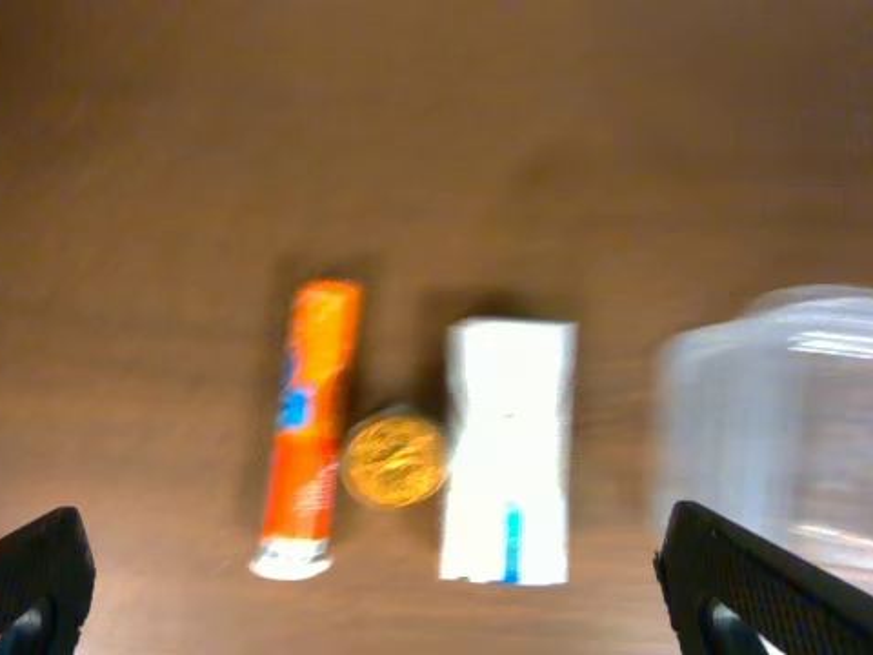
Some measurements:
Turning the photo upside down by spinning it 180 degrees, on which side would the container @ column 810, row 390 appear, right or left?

left

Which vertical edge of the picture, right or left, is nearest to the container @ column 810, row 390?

right

